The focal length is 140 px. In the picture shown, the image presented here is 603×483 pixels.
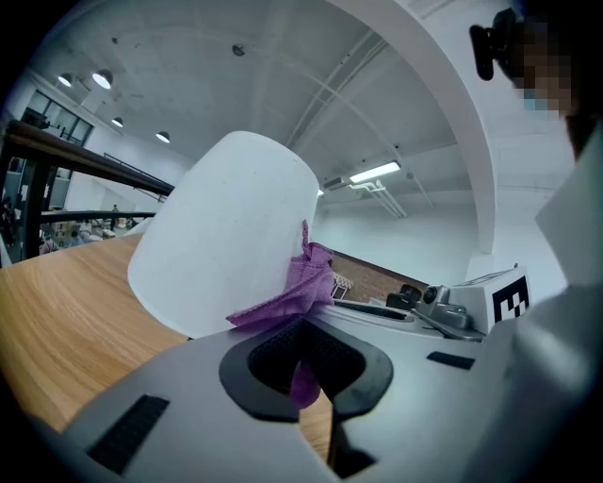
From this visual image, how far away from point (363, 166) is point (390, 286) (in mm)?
2924

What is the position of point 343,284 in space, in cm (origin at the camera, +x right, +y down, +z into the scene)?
(127.6, 123.3, 401.9)

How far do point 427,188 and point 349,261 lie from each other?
2.953 m

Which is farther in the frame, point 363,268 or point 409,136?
point 363,268

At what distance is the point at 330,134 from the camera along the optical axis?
2670mm

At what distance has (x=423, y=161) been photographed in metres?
1.865

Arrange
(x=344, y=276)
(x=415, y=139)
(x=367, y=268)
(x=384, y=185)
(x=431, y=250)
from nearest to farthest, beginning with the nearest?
1. (x=415, y=139)
2. (x=431, y=250)
3. (x=384, y=185)
4. (x=367, y=268)
5. (x=344, y=276)

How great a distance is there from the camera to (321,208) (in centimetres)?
635.0

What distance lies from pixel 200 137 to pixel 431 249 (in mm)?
8088

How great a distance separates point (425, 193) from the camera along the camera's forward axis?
2.235 metres

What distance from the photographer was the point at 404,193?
9.508 feet

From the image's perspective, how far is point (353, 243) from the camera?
4421mm

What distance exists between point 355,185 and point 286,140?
244.7cm

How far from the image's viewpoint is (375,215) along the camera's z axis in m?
3.960

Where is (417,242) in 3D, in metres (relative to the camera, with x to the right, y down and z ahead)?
(2.571, 0.003, 2.599)

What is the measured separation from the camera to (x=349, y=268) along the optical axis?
4.304 meters

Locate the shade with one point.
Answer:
[231, 235]

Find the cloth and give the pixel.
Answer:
(304, 284)

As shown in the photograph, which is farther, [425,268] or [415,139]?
[425,268]
